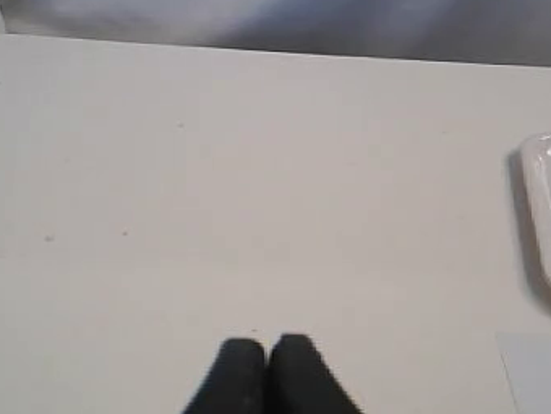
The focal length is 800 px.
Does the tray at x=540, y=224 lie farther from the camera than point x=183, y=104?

No

